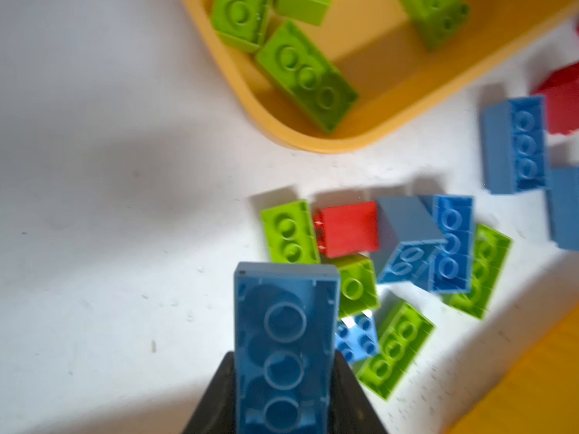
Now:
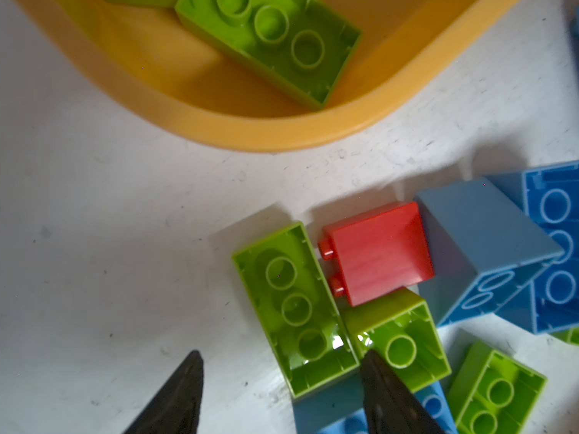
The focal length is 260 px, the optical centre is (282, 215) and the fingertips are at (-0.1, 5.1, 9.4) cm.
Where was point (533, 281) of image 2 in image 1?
[433, 260]
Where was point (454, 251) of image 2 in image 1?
[390, 232]
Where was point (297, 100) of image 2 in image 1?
[315, 125]
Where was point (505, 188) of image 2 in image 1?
[427, 204]
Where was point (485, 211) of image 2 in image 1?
[412, 213]
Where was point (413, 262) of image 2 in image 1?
[367, 237]
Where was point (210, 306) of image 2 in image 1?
[235, 244]
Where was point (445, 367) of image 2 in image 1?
[376, 303]
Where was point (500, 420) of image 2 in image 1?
[405, 350]
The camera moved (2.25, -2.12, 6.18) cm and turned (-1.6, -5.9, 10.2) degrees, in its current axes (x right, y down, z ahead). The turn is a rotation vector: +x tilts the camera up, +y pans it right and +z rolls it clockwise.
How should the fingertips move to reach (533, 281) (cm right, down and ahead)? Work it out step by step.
In image 1: (433, 260)
Lens distortion: small
Without the rotation = (433, 260) rotated by (1.6, 5.9, -10.2) degrees = (476, 224)
Disparity in x = 476 - 533 = -57 px
Pixels from centre = 476 - 282 = 194 px
Depth = (focal length · move right - pixels from centre · move ahead) / disparity = (260 · 2.25 - 194 · 6.18) / (-57) = (585 - 1198.92) / (-57) = -613.92 / (-57) = 10.8 cm
Right of the camera ≈ 10.5 cm
Down from the camera ≈ 2.6 cm
From the fingertips = (right, down, depth) - fingertips = (10.5, 2.6, 10.8) - (-0.1, 5.1, 9.4) = (10.6, -2.5, 1.4) cm
Is that point where the fingertips would close? no
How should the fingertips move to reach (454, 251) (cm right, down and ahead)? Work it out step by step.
In image 1: (390, 232)
Lens distortion: small
Without the rotation = (390, 232) rotated by (1.6, 5.9, -10.2) degrees = (423, 203)
Disparity in y = 203 - 251 = -48 px
Pixels from centre = 203 - 215 = -12 px
Depth = (focal length · move down - pixels from centre · move ahead) / disparity = (260 · (-2.12) - (-12) · 6.18) / (-48) = (-551.2 - (-74.16)) / (-48) = -477.04 / (-48) = 9.9 cm
Right of the camera = (x - centre x) · depth / focal length = (454 - 282) · 9.9 / 260 = 6.5 cm
Down from the camera = (y - centre y) · depth / focal length = (251 - 215) · 9.9 / 260 = 1.4 cm
From the fingertips = (right, down, depth) - fingertips = (6.5, 1.4, 9.9) - (-0.1, 5.1, 9.4) = (6.6, -3.7, 0.5) cm
Is that point where the fingertips would close? no
